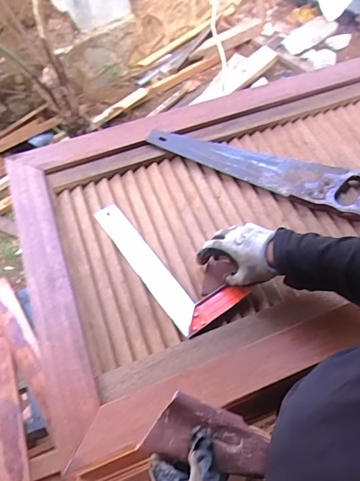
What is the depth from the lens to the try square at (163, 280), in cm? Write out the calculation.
Edges: (94, 215), (237, 305)
True size across the line of sight: about 29.1 cm
Size in the image = sqrt((237 - 94)^2 + (305 - 215)^2) = 169 px
Focal length: about 380 px
Depth = focal length * true size / size in the image = 380 * 29.1 / 169 = 65.4 cm
